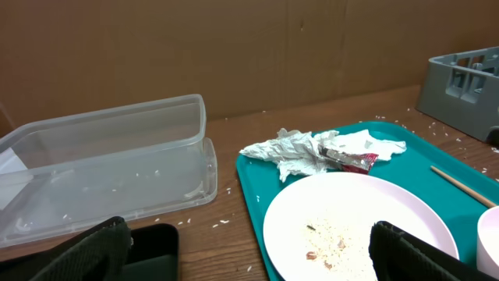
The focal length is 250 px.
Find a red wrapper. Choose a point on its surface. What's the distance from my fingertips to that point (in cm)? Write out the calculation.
Where the fingertips would meet: pixel (247, 231), depth ≈ 9.5 cm
Red wrapper: pixel (347, 162), depth ≈ 35.1 cm
Forward = object depth − fingertip depth = 35.1 − 9.5 = 25.6 cm
Right of the fingertips ≈ 13.5 cm
Down from the fingertips ≈ -0.4 cm
Distance = √(forward² + right² + down²) = √(25.6² + 13.5² + (-0.4)²) = 28.9 cm
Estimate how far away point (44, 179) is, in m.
0.303
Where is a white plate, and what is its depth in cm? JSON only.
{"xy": [344, 191], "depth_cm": 32.7}
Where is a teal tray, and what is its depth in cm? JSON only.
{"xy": [406, 171], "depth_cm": 36.5}
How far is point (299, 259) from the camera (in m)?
0.258
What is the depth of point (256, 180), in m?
0.386
